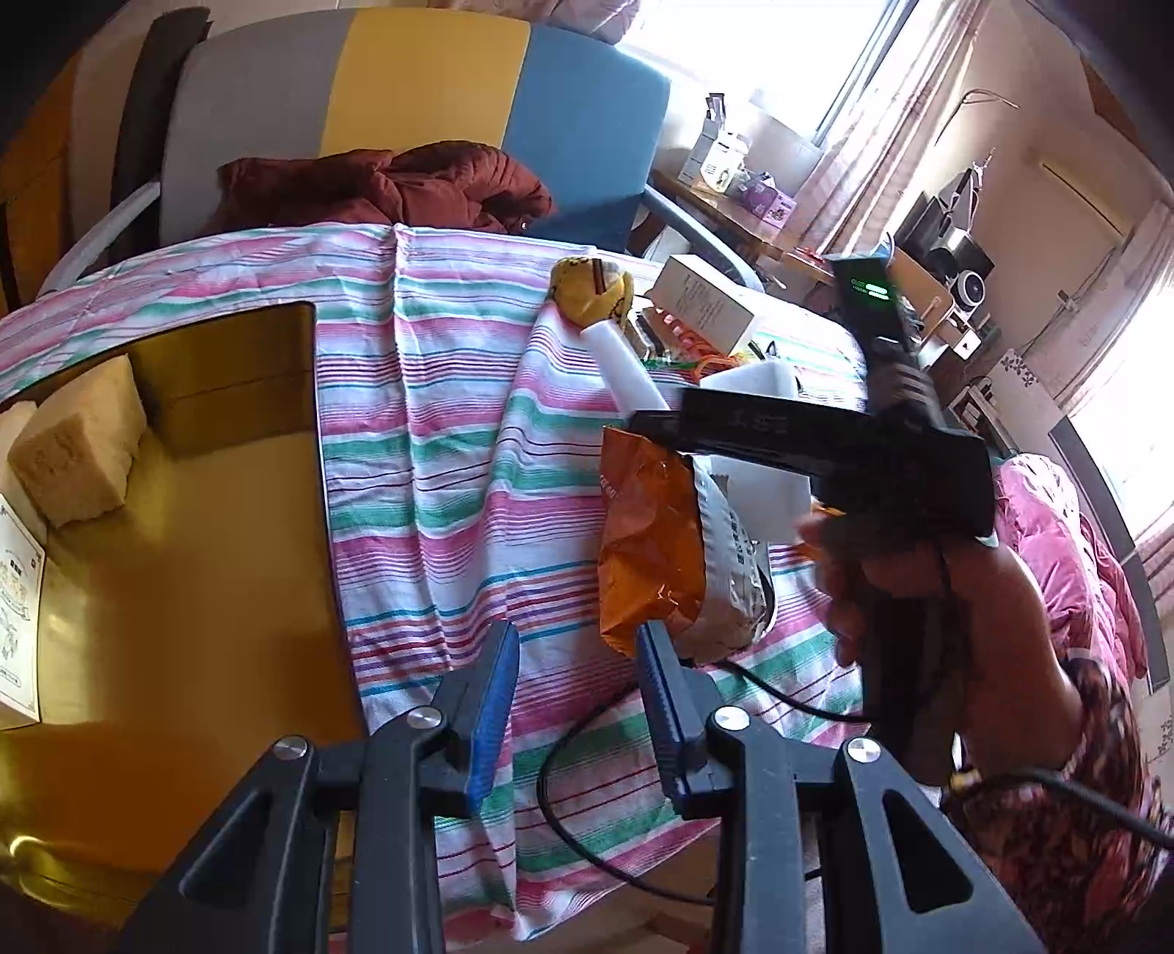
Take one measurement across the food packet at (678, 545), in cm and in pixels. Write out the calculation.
Physical span: about 6.6 cm
Edges: (601, 543), (754, 547)
Span in the image = sqrt((754 - 601)^2 + (547 - 543)^2) = 153 px
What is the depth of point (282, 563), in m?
0.17
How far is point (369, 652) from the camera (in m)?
0.16
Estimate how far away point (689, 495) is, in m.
0.18
